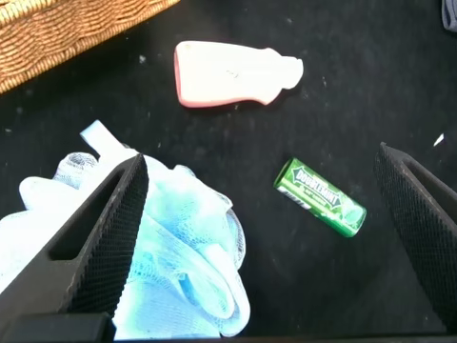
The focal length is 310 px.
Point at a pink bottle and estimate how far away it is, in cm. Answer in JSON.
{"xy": [228, 72], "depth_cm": 25.1}
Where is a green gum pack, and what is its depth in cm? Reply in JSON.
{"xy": [300, 184], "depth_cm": 25.7}
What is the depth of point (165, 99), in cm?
26.0
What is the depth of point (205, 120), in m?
0.265
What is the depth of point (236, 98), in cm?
26.1
